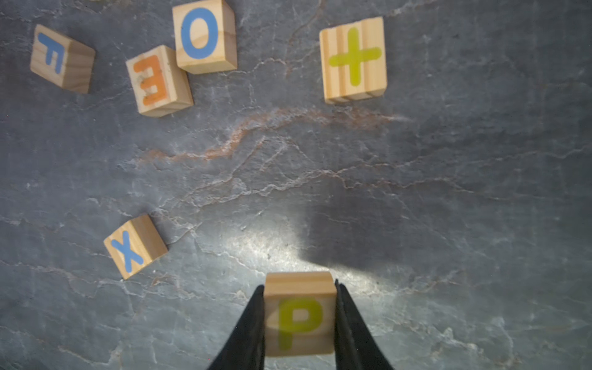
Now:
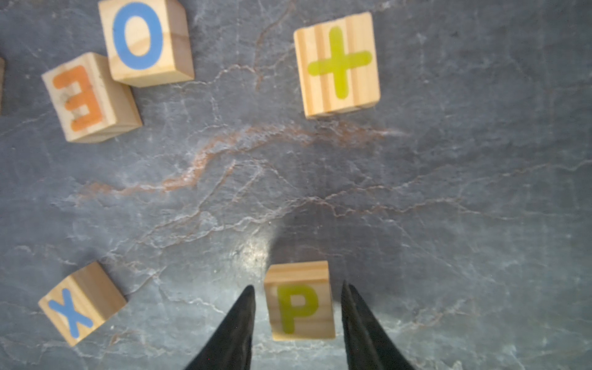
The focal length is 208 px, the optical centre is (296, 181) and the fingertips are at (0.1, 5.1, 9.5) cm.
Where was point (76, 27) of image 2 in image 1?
[150, 26]
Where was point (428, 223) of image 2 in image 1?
[426, 198]
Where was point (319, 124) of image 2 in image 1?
[336, 108]
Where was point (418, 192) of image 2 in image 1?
[418, 171]
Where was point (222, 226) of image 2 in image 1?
[249, 191]
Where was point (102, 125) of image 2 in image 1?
[166, 101]
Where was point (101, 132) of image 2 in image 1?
[164, 107]
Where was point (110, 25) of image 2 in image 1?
[179, 24]
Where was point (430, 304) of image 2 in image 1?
[425, 272]
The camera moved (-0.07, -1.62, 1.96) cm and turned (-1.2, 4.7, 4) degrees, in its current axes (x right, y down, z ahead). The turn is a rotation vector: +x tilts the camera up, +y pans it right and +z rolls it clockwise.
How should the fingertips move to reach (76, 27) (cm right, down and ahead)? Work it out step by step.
In image 1: (150, 26)
Lens distortion: small
With the camera's turn undone = (150, 26) rotated by (1.2, -4.7, -4) degrees = (108, 20)
Shift in x = 108 − 76 = 32 px
Pixels from centre = 108 − 296 = -188 px
Depth = (focal length × move right − pixels from centre × move ahead) ÷ shift = (208 × (-0.07) − (-188) × 1.96) ÷ 32 = (-14.56 − (-368.48)) ÷ 32 = 353.92 ÷ 32 = 11.1 cm
Right of the camera ≈ -11.8 cm
Down from the camera ≈ -7.7 cm
Offset = (right, down, depth) − fingertips = (-11.8, -7.7, 11.1) − (0.1, 5.1, 9.5) = (-11.9, -12.8, 1.6) cm
Between the fingers? no
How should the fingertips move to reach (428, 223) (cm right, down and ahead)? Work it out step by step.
In image 1: (426, 198)
Lens distortion: small
With the camera's turn undone = (426, 198) rotated by (1.2, -4.7, -4) degrees = (404, 185)
Shift in y = 185 − 223 = -38 px
Pixels from centre = 185 − 181 = 4 px
Depth = (focal length × move down − pixels from centre × move ahead) ÷ shift = (208 × (-1.62) − 4 × 1.96) ÷ (-38) = (-336.96 − 7.84) ÷ (-38) = -344.8 ÷ (-38) = 9.1 cm
Right of the camera = (x − centre x) × depth ÷ focal length = (428 − 296) × 9.1 ÷ 208 = 5.8 cm
Down from the camera = (y − centre y) × depth ÷ focal length = (223 − 181) × 9.1 ÷ 208 = 1.8 cm
Offset = (right, down, depth) − fingertips = (5.8, 1.8, 9.1) − (0.1, 5.1, 9.5) = (5.7, -3.3, -0.4) cm
Between the fingers? no
